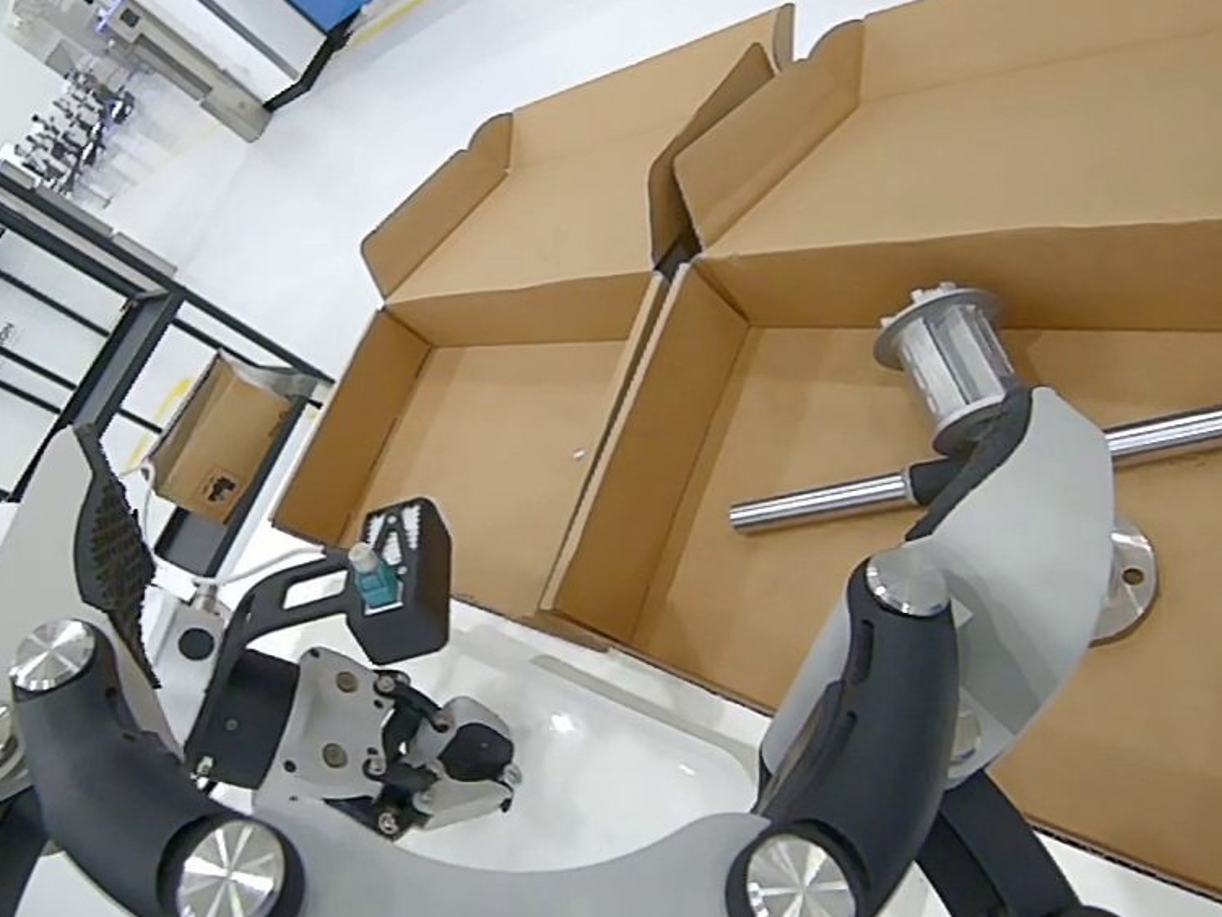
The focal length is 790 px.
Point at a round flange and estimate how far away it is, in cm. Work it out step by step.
Pixel: (1131, 584)
Edge pixels: (1121, 634), (1140, 529)
Span in pixels = √((1140 − 1121)² + (634 − 529)²) = 107 px
Physical span ≈ 4.0 cm
Distance from the camera = focal length × physical span / span in pixels = 790 × 4.0 / 107 = 29.5 cm
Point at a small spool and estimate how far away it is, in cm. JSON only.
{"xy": [944, 345], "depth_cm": 34.3}
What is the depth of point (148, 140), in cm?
434.9
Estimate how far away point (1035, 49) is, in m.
0.46
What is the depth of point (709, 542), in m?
0.42
